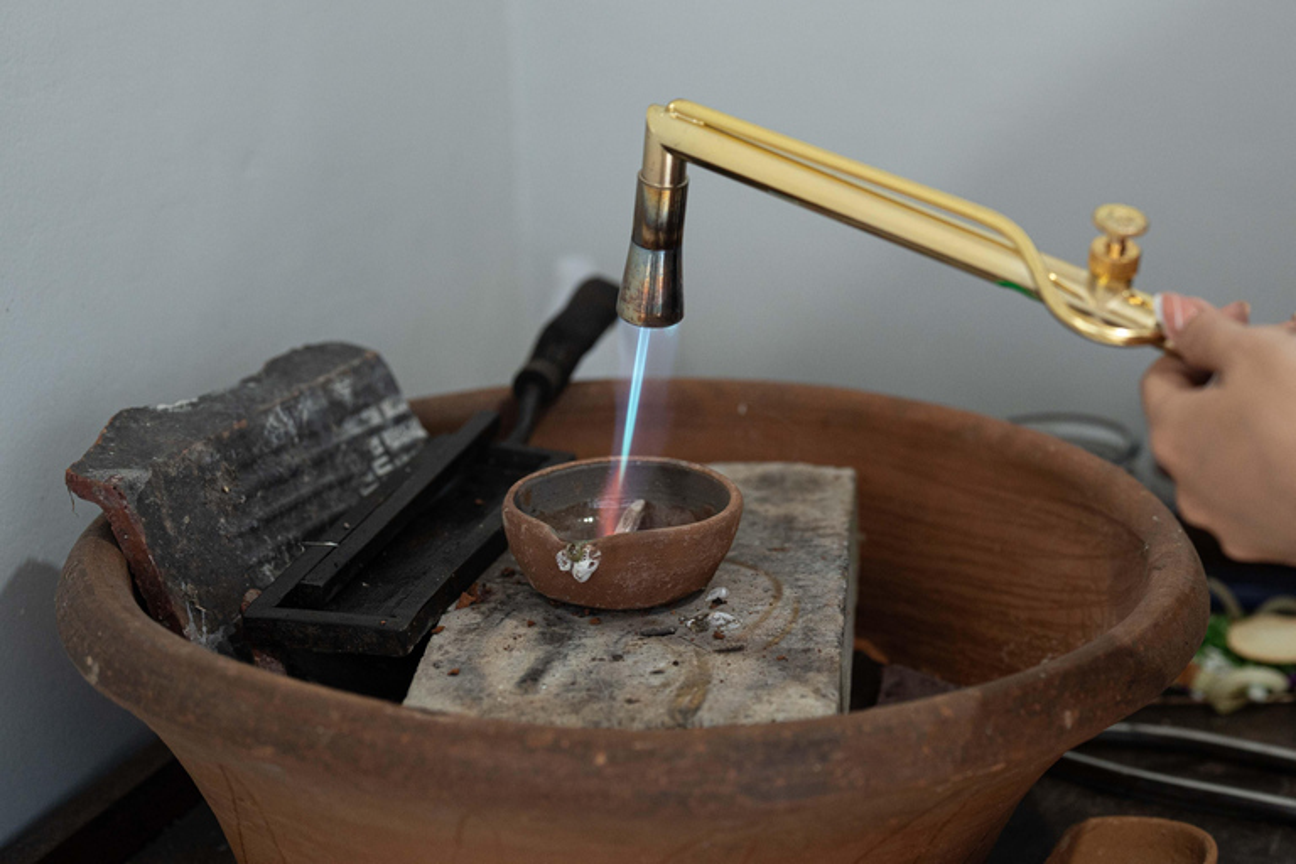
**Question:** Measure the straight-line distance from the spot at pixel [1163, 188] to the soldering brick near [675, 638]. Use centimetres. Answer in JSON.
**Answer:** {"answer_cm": 44.0}

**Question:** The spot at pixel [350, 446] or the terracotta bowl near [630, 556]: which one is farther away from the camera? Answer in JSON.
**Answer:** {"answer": "spot at pixel [350, 446]"}

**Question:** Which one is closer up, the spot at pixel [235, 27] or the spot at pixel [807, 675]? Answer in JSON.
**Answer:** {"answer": "spot at pixel [807, 675]"}

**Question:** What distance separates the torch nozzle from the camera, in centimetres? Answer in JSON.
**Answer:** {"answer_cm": 56.9}

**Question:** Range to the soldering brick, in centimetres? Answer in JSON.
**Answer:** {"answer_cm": 56.2}

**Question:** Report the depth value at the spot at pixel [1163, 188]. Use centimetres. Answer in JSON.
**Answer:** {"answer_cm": 84.1}

